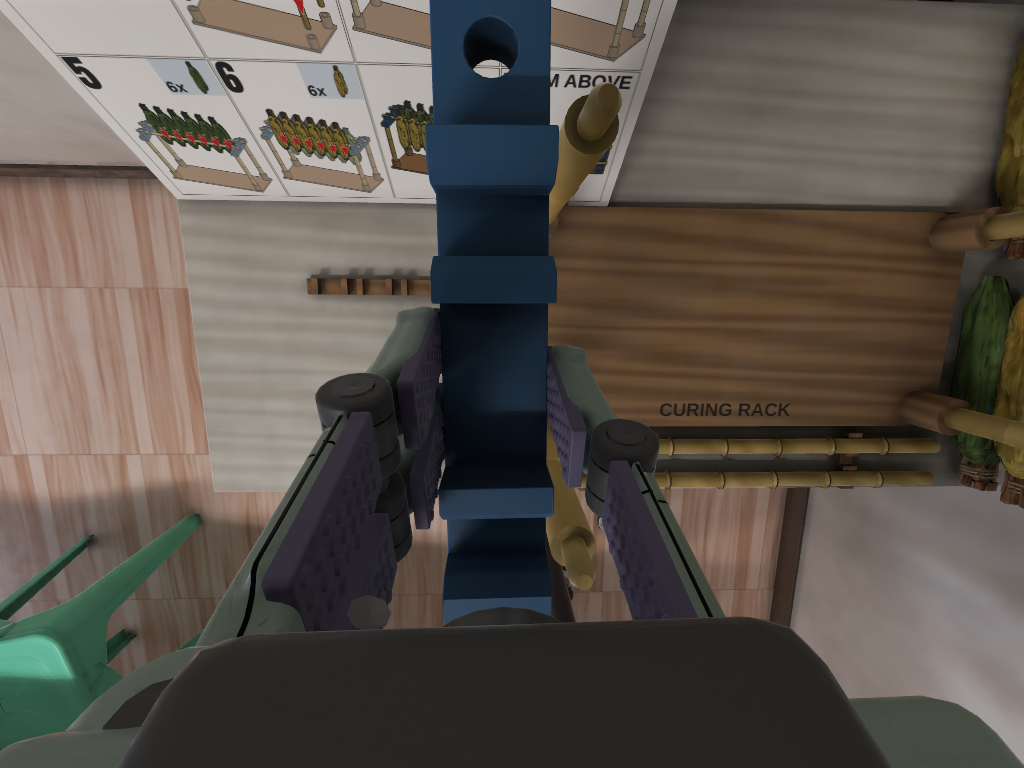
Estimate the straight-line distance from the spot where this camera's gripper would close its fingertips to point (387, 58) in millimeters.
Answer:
300

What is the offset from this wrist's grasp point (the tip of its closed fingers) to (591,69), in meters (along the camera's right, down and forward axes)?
(0.061, -0.228, 0.186)

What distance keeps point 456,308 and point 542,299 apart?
0.03 metres

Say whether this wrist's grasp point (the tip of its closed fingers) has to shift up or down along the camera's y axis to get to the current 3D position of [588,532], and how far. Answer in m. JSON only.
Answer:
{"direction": "down", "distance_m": 0.066}

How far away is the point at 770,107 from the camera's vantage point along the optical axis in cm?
44.4

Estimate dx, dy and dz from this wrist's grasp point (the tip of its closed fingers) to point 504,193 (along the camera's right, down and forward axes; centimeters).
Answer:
(0.3, -5.7, -0.9)

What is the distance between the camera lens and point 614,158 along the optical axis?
1.292ft

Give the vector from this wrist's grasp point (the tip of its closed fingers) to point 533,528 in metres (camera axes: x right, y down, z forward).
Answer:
(0.012, 0.043, 0.013)

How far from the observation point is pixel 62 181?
1.10 metres

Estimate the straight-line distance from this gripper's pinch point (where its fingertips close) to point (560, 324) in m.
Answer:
0.35

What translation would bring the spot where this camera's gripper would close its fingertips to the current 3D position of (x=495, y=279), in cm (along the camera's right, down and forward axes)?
(0.1, -3.1, -1.9)

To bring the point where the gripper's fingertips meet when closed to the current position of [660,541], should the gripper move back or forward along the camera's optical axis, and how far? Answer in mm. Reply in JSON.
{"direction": "back", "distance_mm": 58}

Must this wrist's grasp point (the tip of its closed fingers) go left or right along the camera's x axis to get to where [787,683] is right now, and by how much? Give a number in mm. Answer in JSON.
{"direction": "right", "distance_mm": 17}

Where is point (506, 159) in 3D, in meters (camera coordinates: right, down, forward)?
(-0.001, -0.054, 0.108)

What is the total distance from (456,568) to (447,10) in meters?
0.15

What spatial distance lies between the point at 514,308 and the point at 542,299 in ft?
0.06

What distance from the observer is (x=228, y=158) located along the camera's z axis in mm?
389

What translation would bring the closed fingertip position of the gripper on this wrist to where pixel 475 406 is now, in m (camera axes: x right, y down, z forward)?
(-0.006, 0.002, 0.005)

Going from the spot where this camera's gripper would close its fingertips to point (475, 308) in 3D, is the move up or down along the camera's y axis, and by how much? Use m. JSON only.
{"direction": "up", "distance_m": 0.027}

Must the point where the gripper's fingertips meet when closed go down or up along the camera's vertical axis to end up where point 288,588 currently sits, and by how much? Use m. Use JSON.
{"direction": "down", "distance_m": 0.020}
